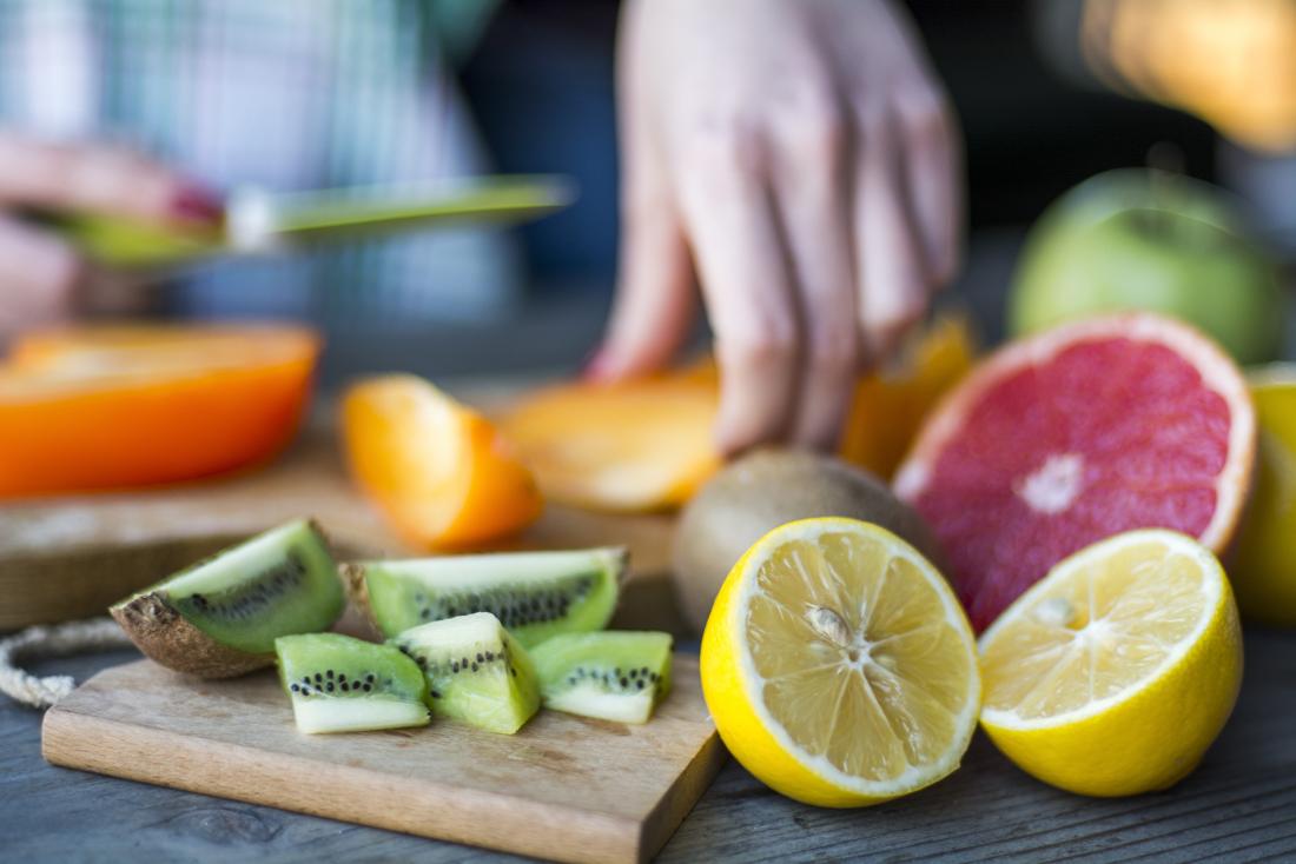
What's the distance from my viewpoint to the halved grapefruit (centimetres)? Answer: 50.2 cm
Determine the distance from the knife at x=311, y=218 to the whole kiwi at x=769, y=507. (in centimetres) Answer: 23.1 cm
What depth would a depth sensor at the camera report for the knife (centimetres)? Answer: 61.5 cm
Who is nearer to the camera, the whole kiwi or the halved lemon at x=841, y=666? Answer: The halved lemon
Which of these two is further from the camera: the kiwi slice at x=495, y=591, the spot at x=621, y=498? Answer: The spot at x=621, y=498
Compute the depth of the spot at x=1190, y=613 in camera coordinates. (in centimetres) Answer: 39.8 cm
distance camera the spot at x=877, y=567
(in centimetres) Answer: 40.5 cm
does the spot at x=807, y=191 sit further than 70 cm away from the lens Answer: No
